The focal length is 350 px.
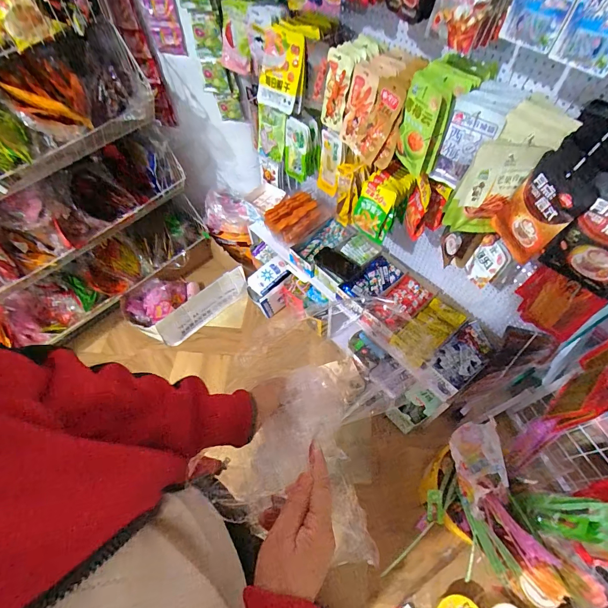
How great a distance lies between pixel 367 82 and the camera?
72.7cm

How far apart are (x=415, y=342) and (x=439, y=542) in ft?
2.031

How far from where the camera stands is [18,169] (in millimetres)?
896

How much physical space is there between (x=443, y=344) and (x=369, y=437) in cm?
40.7

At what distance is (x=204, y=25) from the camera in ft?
2.963

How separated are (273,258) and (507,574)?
1.214m

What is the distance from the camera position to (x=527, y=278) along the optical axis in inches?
34.34

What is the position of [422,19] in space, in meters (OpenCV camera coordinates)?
(0.215, -0.516, 0.625)

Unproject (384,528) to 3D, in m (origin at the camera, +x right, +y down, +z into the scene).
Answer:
(0.254, 0.704, 1.084)

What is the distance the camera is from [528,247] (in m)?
0.597

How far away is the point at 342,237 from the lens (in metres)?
1.235

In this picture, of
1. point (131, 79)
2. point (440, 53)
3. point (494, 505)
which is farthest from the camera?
point (131, 79)

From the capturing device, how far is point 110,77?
956 mm

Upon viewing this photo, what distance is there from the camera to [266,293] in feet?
4.505

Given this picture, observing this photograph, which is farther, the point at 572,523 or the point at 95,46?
the point at 95,46

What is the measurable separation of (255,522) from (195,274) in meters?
1.338

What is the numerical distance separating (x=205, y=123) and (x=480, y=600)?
1.723 metres

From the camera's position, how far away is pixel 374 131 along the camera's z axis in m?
0.766

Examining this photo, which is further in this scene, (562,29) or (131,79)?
(131,79)

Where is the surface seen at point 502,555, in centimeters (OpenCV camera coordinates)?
(42.5, 53.9, 74.0)

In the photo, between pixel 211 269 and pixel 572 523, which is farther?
pixel 211 269

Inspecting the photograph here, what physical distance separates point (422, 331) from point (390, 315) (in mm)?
110

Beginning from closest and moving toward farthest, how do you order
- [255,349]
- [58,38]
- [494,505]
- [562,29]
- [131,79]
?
1. [562,29]
2. [494,505]
3. [58,38]
4. [131,79]
5. [255,349]
